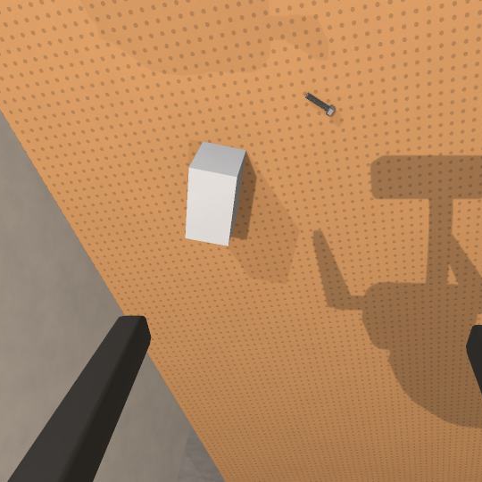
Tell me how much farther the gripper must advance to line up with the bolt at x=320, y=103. roughly 24.4 centimetres
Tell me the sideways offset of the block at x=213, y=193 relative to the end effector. 7.5 centimetres left
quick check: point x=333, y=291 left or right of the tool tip right
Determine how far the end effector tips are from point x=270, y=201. roughly 27.5 centimetres
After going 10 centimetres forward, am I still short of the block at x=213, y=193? yes
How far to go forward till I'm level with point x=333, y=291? roughly 25.6 centimetres
